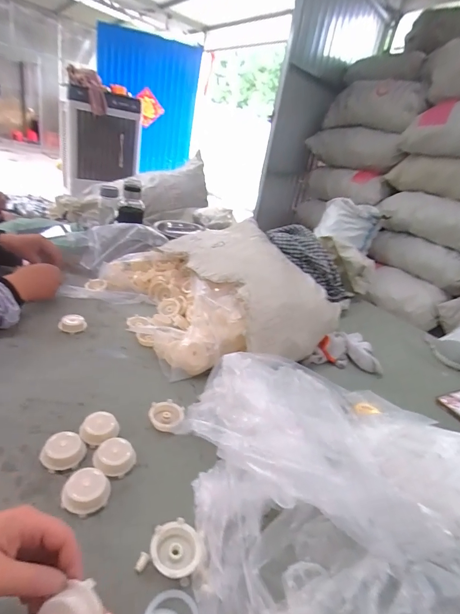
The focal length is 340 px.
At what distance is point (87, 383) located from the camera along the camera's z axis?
595 mm

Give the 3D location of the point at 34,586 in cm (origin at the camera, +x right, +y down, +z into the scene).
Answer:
(-14.8, 21.2, 25.6)

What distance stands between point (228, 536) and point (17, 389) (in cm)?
40.2

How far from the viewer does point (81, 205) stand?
1.728 m

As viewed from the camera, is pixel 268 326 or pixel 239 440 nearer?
pixel 239 440

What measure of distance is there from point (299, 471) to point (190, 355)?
34.1 centimetres

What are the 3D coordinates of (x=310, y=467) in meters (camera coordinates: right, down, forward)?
(0.082, 0.165, 0.362)

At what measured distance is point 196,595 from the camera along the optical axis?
0.341m

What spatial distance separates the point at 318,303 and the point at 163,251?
17.85 inches

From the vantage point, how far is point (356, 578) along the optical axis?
32.0cm

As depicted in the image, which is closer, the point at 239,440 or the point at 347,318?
the point at 239,440

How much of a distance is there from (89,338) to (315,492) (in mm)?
536

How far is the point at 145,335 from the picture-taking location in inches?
28.79

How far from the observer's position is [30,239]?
2.865 ft

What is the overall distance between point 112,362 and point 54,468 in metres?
0.248

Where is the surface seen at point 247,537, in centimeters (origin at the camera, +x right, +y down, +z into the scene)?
(1.9, 26.2, 39.7)

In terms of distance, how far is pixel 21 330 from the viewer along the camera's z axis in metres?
0.679

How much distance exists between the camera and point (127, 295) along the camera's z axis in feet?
2.931

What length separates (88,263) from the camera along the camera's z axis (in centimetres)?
95.8

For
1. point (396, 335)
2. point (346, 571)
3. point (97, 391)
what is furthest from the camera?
point (396, 335)

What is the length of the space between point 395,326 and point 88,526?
3.052 ft

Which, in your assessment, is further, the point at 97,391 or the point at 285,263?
the point at 285,263

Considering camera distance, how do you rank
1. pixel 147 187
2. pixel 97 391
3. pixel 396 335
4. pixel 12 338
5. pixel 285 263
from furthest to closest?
pixel 147 187 → pixel 396 335 → pixel 285 263 → pixel 12 338 → pixel 97 391
